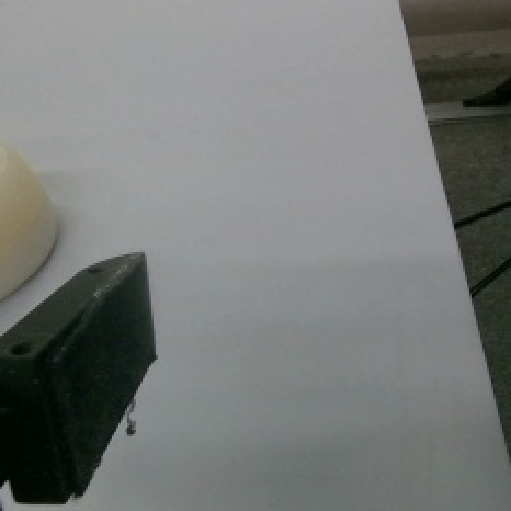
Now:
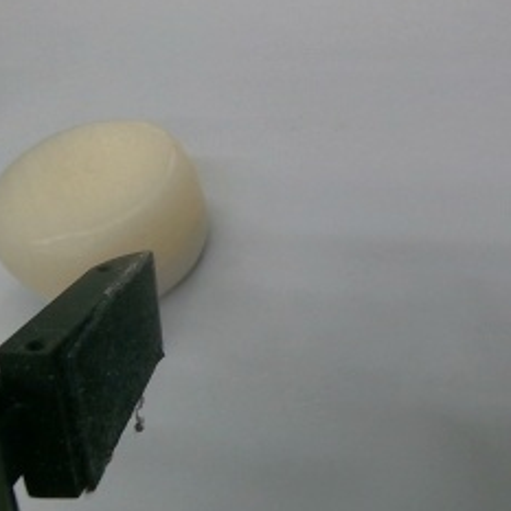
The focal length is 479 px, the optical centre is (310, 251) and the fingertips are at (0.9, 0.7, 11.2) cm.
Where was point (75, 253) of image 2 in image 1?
out of view
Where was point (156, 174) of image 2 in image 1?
out of view
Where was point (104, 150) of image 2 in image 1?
out of view
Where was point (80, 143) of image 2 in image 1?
out of view
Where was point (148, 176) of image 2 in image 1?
out of view
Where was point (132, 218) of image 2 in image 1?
out of view
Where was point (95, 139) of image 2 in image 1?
out of view
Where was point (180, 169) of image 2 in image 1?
[12, 171]
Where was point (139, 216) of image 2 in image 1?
out of view
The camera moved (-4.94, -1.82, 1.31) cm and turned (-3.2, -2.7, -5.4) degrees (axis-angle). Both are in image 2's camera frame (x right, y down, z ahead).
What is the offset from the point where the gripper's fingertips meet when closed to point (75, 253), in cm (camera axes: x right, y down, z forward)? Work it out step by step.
Match in image 1: out of view, so can't triangulate
Depth by eye ≈ 13.1 cm
Right of the camera = (x - centre x) · depth / focal length = (75 - 310) · 13.1 / 479 = -6.4 cm
Down from the camera = (y - centre y) · depth / focal length = (253 - 251) · 13.1 / 479 = 0.1 cm
From the fingertips = (right, down, depth) - fingertips = (-6.4, 0.1, 13.1) - (0.9, 0.7, 11.2) = (-7.3, -0.6, 1.9) cm
Between the fingers? no
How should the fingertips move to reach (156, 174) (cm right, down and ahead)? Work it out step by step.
Match in image 1: out of view, so can't triangulate
Depth by eye ≈ 14.4 cm
Right of the camera = (x - centre x) · depth / focal length = (156 - 310) · 14.4 / 479 = -4.6 cm
Down from the camera = (y - centre y) · depth / focal length = (174 - 251) · 14.4 / 479 = -2.3 cm
From the fingertips = (right, down, depth) - fingertips = (-4.6, -2.3, 14.4) - (0.9, 0.7, 11.2) = (-5.5, -3.0, 3.2) cm
Between the fingers? no
